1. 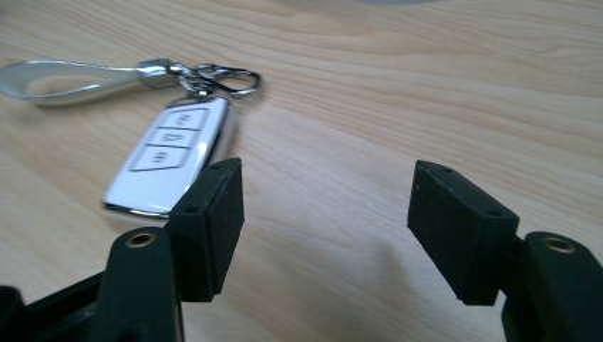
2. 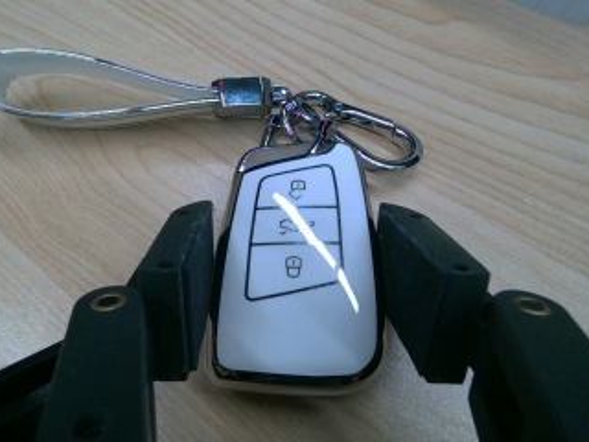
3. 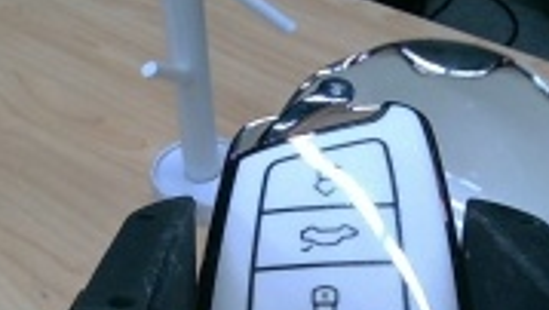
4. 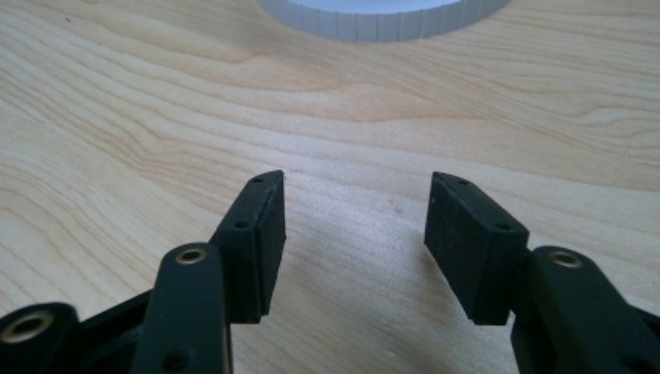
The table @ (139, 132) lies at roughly 15.3 centimeters from the camera.
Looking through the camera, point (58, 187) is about 14.2 centimeters away.
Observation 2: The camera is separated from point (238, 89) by 11.9 centimeters.
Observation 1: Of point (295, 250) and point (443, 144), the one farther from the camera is point (443, 144).
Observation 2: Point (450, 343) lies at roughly 7.4 centimeters from the camera.
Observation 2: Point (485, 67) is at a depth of 15.5 centimeters.
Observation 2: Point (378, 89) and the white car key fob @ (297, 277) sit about 9.1 centimeters from each other.
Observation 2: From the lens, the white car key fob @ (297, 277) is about 8.3 centimeters away.
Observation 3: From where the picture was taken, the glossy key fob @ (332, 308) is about 9.2 centimeters away.
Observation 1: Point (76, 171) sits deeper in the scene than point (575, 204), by 2.6 centimeters.
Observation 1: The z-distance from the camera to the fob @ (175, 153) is 13.1 centimeters.
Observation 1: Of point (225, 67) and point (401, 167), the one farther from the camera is point (225, 67).
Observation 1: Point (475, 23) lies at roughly 18.8 centimeters from the camera.
